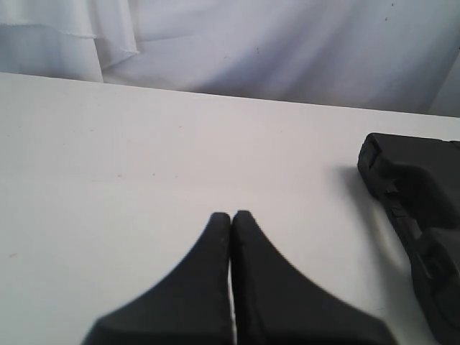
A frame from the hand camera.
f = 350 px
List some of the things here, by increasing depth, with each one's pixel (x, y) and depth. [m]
- black plastic object: [416, 181], 0.403 m
- white curtain: [400, 55], 0.862 m

